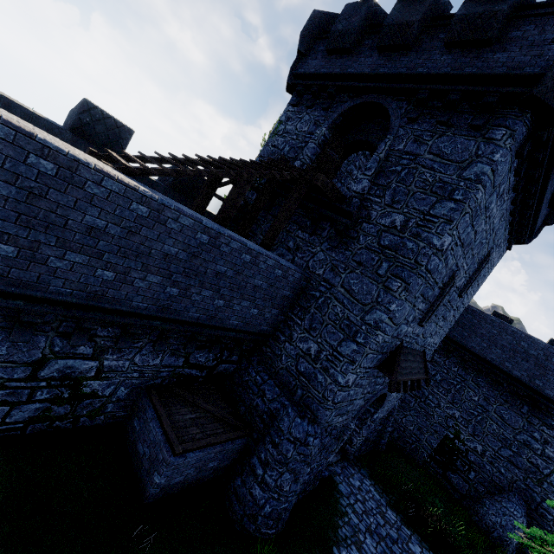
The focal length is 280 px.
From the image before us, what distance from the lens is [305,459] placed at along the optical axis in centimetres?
818

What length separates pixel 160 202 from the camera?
555 centimetres

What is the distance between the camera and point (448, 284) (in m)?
10.1

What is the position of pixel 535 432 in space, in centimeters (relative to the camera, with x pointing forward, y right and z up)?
(1544, 1440, -866)

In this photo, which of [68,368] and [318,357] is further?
[318,357]

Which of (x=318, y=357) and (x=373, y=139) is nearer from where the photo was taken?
(x=318, y=357)

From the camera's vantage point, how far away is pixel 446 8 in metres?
9.53

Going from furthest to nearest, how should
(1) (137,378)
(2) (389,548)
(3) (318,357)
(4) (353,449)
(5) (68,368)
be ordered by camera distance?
(4) (353,449) → (2) (389,548) → (3) (318,357) → (1) (137,378) → (5) (68,368)

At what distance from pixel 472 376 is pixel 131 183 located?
21320 millimetres

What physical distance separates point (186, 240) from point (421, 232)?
6.62m

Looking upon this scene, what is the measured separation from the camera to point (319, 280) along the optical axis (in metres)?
9.82

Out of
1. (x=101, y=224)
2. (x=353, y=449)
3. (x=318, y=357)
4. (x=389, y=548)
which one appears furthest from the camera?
(x=353, y=449)

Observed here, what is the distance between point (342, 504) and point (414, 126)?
13.9 m

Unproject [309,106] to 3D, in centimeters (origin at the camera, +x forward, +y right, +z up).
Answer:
(1227, 144, 758)

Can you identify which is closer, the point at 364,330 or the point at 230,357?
the point at 364,330

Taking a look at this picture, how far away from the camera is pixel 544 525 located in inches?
566

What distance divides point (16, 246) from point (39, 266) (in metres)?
0.46

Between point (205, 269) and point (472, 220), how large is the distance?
8.03 m

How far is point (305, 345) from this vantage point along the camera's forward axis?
9.48 meters

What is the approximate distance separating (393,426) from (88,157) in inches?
889

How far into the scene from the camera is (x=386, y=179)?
9.30 m

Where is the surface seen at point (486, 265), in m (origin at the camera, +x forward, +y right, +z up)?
(13.14, 9.96, 0.55)

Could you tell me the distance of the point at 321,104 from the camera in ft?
39.7
